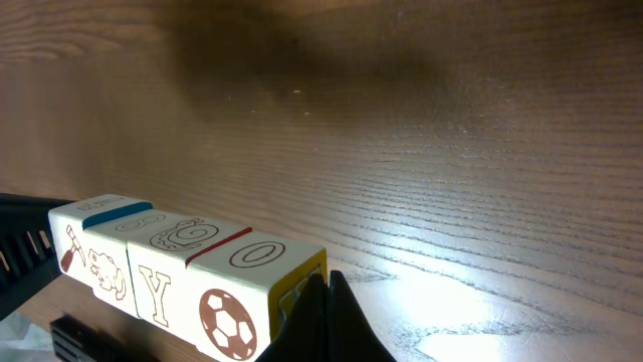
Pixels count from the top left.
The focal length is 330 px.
(1) What distance is pixel (210,269) from the camera at? Roughly is fine.
Solution: 4 in
(2) Could you figure out which of pixel (313,170) and pixel (619,229) is farther away?
Solution: pixel (313,170)
(3) i need the depth for pixel (445,338)
Roughly is fine.
Solution: 8 in
(4) What's the camera depth reading for pixel (366,51)? Roughly is fine.
Solution: 8 in
(5) Tell me how far into the scene pixel (404,201) sits, measured from the camera. Roughly is fine.
Solution: 8 in
(6) Compute the norm of the vector from pixel (313,170) to pixel (404,201). Roughly is fine.
Solution: 3 in
